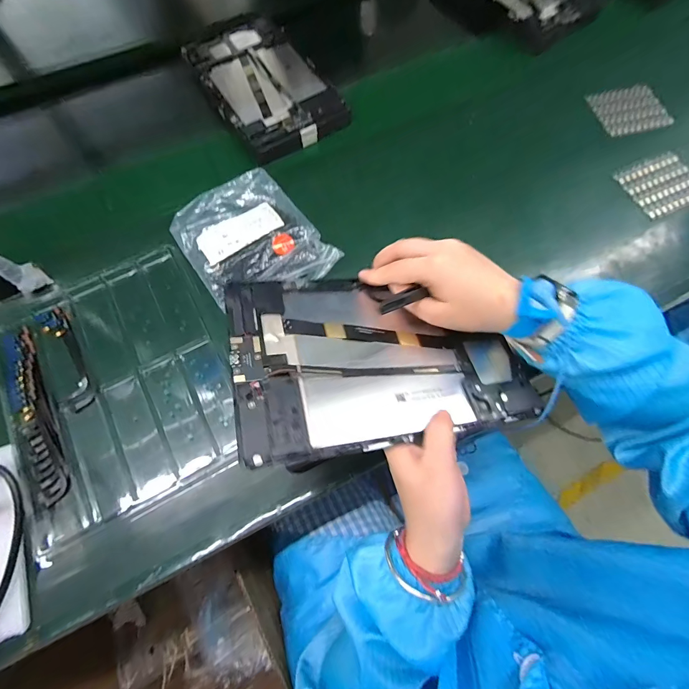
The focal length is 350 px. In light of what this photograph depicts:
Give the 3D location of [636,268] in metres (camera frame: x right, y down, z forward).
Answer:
(0.357, -0.093, 0.430)

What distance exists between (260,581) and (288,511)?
25.2 cm

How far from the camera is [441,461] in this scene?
0.230m

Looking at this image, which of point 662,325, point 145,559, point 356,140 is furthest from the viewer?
point 356,140

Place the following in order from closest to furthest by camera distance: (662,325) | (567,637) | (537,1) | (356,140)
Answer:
1. (567,637)
2. (662,325)
3. (356,140)
4. (537,1)

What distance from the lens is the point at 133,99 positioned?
29.14 inches

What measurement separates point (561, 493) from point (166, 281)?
111.6 cm

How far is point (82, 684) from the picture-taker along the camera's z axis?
0.597 m

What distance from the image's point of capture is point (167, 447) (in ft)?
1.153

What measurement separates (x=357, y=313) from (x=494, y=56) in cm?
53.0

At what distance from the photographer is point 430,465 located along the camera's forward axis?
0.757ft

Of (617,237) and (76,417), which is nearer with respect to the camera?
(76,417)

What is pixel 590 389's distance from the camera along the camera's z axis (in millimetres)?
285

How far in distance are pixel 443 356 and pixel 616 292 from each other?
0.145m

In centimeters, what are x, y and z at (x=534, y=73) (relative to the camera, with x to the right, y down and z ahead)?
(28.1, -40.1, 52.2)

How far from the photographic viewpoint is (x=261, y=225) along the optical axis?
41.7cm

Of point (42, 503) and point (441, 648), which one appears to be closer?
point (441, 648)

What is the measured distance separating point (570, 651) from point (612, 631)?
0.027 m

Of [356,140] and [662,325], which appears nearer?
[662,325]

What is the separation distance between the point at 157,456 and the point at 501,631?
32.6 centimetres

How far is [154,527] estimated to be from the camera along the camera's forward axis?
0.332m

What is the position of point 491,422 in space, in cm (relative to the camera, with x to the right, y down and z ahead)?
(11.1, 5.9, 26.6)

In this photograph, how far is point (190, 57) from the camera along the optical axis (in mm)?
517
